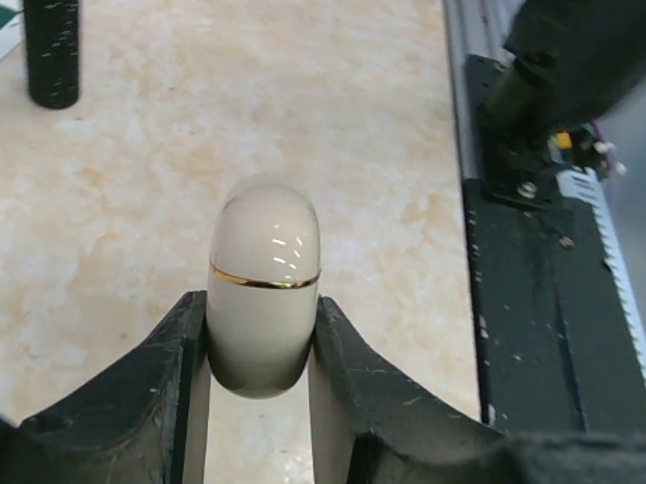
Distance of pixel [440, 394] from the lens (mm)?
385 mm.
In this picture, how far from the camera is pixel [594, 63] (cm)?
About 11.8 cm from the camera.
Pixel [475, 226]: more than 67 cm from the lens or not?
no
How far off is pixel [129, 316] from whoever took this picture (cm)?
Estimated at 35.0 cm.
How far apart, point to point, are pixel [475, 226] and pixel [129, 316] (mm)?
It's about 274 mm.
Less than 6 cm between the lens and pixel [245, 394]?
no
